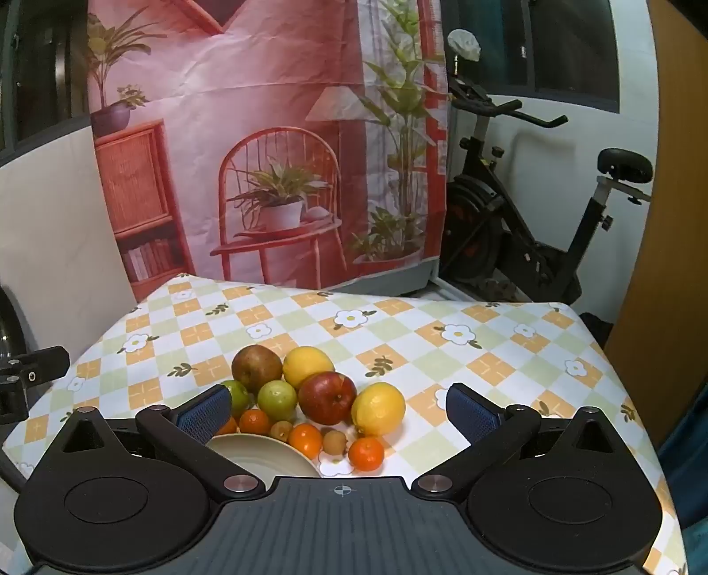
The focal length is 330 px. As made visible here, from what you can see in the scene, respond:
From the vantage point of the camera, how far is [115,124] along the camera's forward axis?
2.073ft

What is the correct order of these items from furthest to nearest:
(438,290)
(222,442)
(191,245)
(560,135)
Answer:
(438,290), (560,135), (191,245), (222,442)

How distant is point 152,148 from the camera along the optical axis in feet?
2.37

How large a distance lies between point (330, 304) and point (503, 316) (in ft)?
1.04

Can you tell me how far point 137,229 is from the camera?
80.3 cm

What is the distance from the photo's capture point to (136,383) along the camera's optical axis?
1.418ft

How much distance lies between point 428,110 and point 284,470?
49.97 inches

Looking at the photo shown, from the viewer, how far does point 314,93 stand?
869mm

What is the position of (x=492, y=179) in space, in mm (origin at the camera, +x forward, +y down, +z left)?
(1164, -523, -620)

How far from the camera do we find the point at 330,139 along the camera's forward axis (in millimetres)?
973

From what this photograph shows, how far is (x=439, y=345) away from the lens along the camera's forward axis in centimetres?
48.5

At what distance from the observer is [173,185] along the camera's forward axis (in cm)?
80.5

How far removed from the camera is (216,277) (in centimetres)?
100.6

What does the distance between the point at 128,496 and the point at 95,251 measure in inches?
52.75

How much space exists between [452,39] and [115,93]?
156.2 cm

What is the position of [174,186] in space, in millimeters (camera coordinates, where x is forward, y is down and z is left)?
(809, -346, 466)

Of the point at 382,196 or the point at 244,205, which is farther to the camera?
the point at 382,196

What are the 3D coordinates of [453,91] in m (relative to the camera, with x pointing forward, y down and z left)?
(1.058, -0.870, -0.457)

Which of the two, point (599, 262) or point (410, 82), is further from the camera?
point (599, 262)

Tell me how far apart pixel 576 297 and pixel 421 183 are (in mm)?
759

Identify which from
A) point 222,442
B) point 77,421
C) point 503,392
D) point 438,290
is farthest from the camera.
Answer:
point 438,290

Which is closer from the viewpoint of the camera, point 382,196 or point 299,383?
point 299,383

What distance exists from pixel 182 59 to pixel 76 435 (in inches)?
39.00
